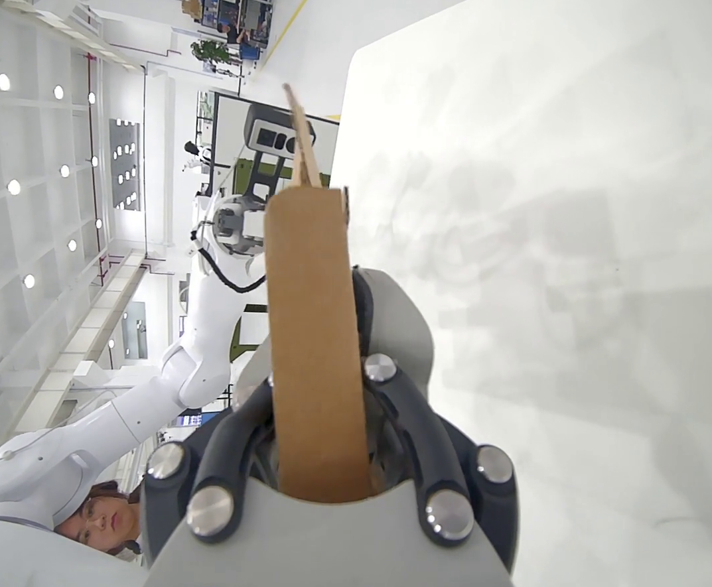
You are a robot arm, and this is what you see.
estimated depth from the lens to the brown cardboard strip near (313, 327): 9 centimetres
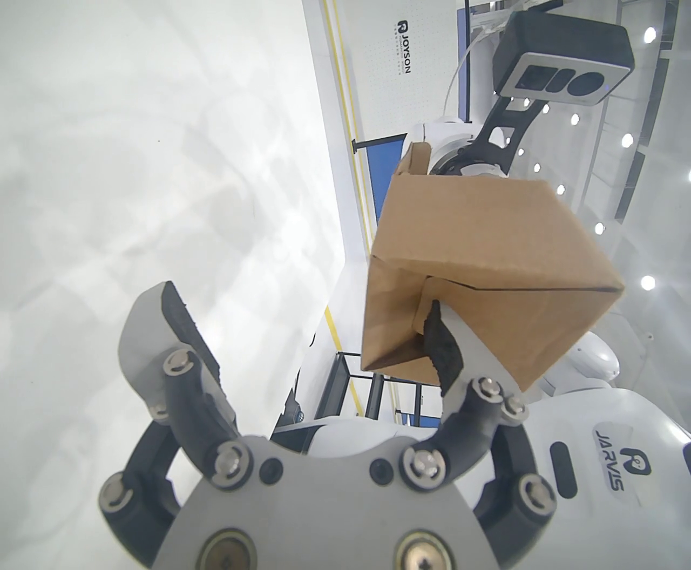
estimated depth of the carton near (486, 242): 9 centimetres
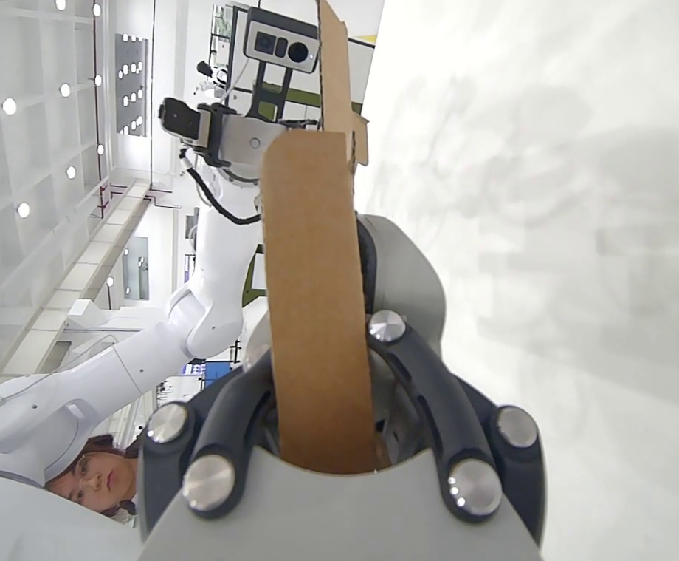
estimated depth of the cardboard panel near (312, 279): 9 centimetres
